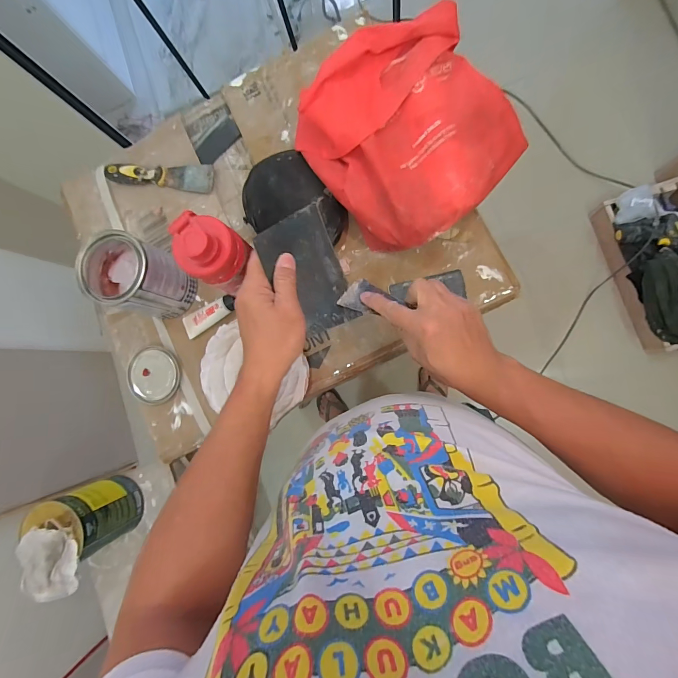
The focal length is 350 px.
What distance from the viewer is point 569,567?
0.168 metres

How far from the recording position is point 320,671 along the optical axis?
0.516 ft

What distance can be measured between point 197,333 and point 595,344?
1475 millimetres

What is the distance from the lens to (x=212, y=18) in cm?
164.3

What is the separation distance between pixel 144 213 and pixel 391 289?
0.463m

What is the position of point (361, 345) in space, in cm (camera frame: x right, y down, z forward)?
(3.5, 1.0, 56.2)

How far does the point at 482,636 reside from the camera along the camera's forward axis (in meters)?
0.158

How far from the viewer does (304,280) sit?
40.6cm

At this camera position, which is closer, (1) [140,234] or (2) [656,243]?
(1) [140,234]

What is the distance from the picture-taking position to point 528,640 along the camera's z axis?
14.8cm

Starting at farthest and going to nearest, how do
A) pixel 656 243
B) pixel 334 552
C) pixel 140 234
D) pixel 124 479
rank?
pixel 656 243 → pixel 124 479 → pixel 140 234 → pixel 334 552

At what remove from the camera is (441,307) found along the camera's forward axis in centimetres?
37.7

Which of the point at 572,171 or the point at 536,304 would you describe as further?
the point at 536,304

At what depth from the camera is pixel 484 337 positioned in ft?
1.262

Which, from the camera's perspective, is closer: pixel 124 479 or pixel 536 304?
pixel 124 479

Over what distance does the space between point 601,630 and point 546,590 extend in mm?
23

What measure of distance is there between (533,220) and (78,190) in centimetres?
159.4

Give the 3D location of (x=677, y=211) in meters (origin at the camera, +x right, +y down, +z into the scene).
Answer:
(1.136, -0.429, 1.182)

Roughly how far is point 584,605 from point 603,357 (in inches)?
60.24

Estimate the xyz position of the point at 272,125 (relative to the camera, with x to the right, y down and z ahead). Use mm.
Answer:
(-113, -362, 598)

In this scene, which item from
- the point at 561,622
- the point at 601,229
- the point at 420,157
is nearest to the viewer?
the point at 561,622

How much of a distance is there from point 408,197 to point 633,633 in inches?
17.74

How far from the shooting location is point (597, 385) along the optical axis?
1.401 meters
